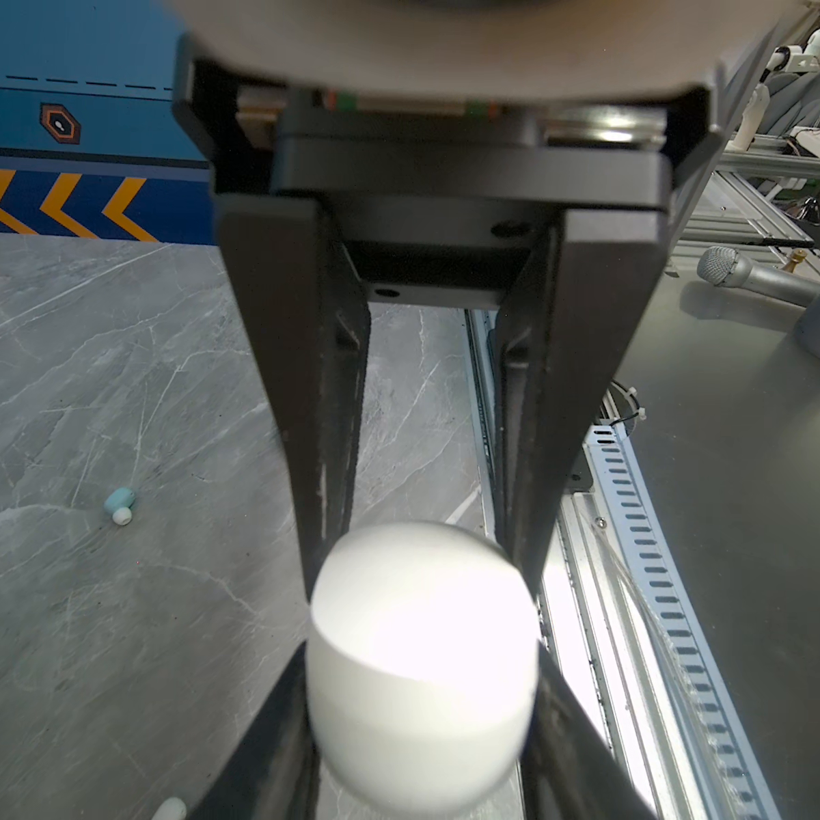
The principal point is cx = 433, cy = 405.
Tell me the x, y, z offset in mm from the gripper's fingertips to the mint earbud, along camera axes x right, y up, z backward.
(-226, -22, -254)
